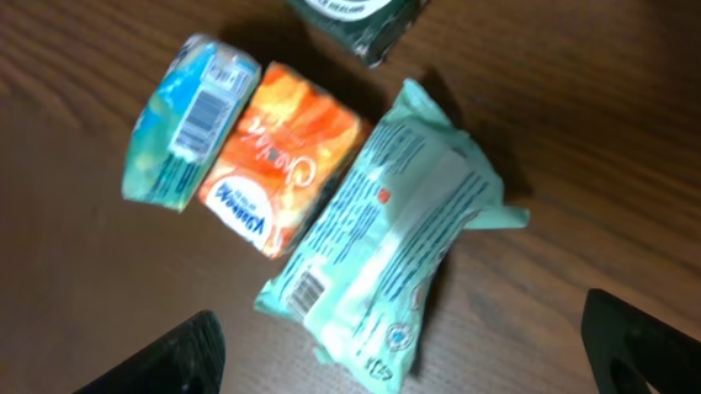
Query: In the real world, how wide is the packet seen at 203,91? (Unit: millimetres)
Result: Somewhere near 33 mm.
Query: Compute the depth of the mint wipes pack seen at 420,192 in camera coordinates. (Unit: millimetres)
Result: That's 157 mm.
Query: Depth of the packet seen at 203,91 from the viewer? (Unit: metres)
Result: It's roughly 0.166 m from the lens.
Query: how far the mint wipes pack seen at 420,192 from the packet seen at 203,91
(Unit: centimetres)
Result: Around 10.0 cm.
